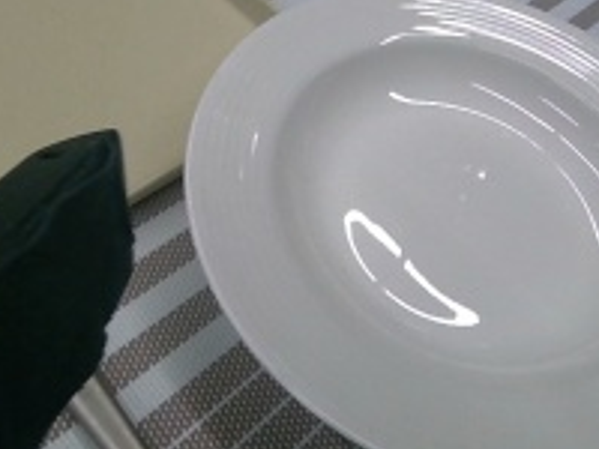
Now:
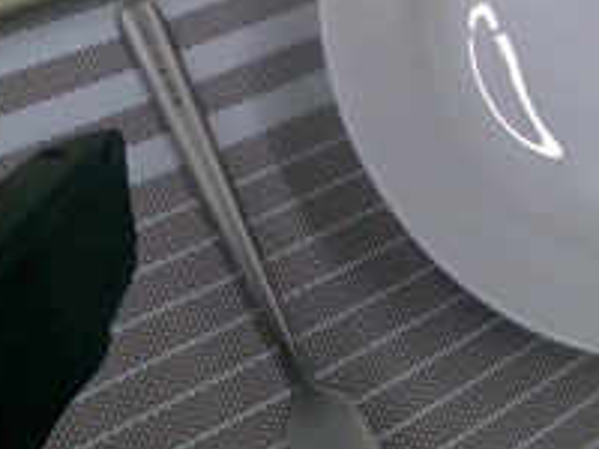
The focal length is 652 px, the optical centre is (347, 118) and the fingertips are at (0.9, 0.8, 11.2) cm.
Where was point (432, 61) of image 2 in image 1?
[322, 272]
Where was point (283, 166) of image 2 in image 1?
[205, 420]
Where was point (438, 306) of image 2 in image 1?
out of view
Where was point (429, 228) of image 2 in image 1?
[376, 431]
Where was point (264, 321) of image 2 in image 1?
out of view
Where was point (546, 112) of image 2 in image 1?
[449, 287]
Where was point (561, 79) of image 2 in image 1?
[450, 254]
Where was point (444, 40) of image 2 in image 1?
[326, 250]
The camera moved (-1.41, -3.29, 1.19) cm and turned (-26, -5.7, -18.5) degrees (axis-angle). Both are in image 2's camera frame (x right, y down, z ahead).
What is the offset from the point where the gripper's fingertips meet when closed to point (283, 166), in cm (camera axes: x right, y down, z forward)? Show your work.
In image 1: (205, 420)
Lens distortion: small
With the camera's turn undone = (205, 420) rotated by (26, 5.7, 18.5) degrees = (246, 63)
Parallax in y = 63 - 166 = -103 px
Pixels from centre = 63 - 118 = -55 px
Depth = (focal length · move down - pixels from centre · move ahead) / parallax = (652 · (-3.29) - (-55) · 1.19) / (-103) = (-2145.08 - (-65.45)) / (-103) = -2079.63 / (-103) = 20.2 cm
Right of the camera = (x - centre x) · depth / focal length = (283 - 347) · 20.2 / 652 = -2.0 cm
Down from the camera = (y - centre y) · depth / focal length = (166 - 118) · 20.2 / 652 = 1.5 cm
Offset = (right, down, depth) - fingertips = (-2.0, 1.5, 20.2) - (0.9, 0.8, 11.2) = (-2.9, 0.7, 9.0) cm
Between the fingers? no
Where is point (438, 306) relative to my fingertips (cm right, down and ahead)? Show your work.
In image 1: out of view, so can't triangulate
Depth ≈ 21.2 cm
Right of the camera = (x - centre x) · depth / focal length = (438 - 347) · 21.2 / 652 = 3.0 cm
Down from the camera = (y - centre y) · depth / focal length = (306 - 118) · 21.2 / 652 = 6.1 cm
Offset = (right, down, depth) - fingertips = (3.0, 6.1, 21.2) - (0.9, 0.8, 11.2) = (2.1, 5.3, 10.0) cm
Between the fingers? no
